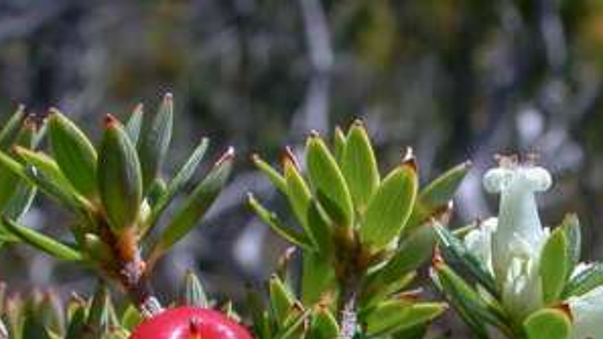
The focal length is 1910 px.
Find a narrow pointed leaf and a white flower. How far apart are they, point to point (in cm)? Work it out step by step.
Narrow pointed leaf: at (118, 175), depth ~ 13.4 cm
White flower: at (514, 234), depth ~ 13.9 cm
Offset across the image ~ 2.8 cm
Depth offset = 13.9 - 13.4 = 0.5 cm
Straight-line distance = sqrt(offset across the image**2 + depth offset**2) = sqrt(2.8**2 + 0.5**2) = 2.8 cm
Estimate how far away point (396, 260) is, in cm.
14.4
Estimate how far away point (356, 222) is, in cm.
14.2
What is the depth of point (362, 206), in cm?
14.1
